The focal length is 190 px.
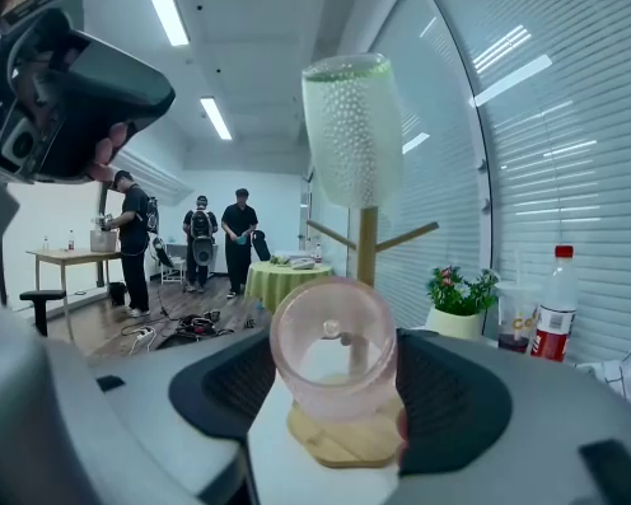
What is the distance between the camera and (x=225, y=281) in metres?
3.763

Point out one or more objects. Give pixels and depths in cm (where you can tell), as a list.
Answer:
- wooden mug tree (367, 249): 18.2 cm
- see-through pink plastic cup (335, 352)
- pale green dimpled cup (353, 130): 9.4 cm

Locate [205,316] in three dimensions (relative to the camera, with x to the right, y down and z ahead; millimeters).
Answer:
(-1220, 712, 1976)

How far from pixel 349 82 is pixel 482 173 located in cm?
50.1

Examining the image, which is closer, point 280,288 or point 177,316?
point 280,288

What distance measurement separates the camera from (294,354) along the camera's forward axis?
0.275 feet

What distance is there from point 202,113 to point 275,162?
1731mm

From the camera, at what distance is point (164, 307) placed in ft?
7.020

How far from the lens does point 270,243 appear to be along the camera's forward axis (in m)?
3.998

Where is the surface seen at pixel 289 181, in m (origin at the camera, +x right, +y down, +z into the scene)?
(-0.579, -1.521, 3.945)

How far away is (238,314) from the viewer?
2.255 metres

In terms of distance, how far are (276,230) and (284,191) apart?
85.6 centimetres

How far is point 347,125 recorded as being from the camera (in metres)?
0.092

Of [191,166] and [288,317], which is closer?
[288,317]

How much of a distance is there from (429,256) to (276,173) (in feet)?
12.911

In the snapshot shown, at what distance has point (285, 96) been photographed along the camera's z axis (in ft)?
8.244

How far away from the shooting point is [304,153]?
12.892 ft
